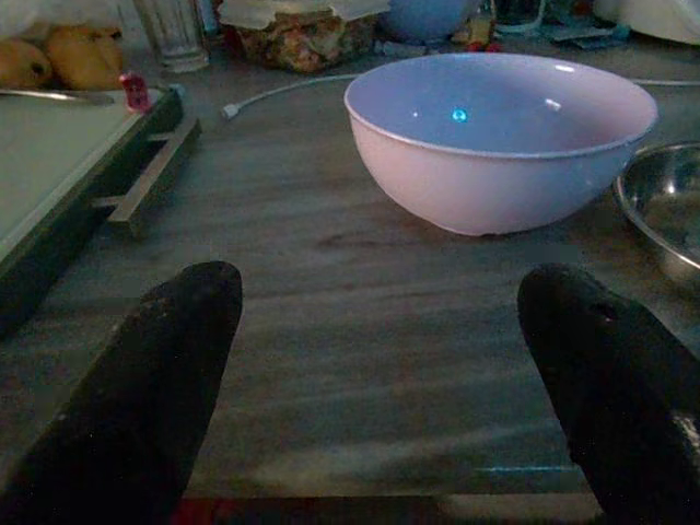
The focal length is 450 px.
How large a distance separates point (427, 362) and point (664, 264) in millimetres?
106

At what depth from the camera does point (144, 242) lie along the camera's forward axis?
0.711 ft

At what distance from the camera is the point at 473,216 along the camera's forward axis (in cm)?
18.3

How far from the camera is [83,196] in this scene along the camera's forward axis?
0.221 meters

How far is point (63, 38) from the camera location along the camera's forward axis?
14.08 inches

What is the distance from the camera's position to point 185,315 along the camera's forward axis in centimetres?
7.2

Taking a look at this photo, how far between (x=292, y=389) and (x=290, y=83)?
1.052 feet

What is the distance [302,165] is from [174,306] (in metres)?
0.209

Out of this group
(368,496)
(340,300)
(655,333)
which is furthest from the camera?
(340,300)

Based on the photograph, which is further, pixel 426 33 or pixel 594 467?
pixel 426 33

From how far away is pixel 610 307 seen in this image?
0.074m

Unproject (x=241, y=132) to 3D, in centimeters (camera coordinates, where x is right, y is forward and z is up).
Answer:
(-7.8, 31.6, 9.2)

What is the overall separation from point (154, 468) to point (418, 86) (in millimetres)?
232

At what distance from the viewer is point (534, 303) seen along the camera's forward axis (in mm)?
92

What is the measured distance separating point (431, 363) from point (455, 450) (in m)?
0.031

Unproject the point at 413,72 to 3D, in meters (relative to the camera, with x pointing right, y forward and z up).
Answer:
(0.035, 0.244, 0.104)

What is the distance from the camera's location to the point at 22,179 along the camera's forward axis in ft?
0.770

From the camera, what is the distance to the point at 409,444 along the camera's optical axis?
0.434 ft

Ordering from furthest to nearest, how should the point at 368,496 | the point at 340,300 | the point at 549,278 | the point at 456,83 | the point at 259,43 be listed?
the point at 259,43 > the point at 456,83 > the point at 340,300 > the point at 368,496 > the point at 549,278

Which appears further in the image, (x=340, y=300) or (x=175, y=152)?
(x=175, y=152)

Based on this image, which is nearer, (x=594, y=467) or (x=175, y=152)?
(x=594, y=467)

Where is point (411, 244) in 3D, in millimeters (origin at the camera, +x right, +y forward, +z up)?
(28, 205, 8)

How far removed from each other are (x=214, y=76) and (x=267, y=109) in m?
0.114
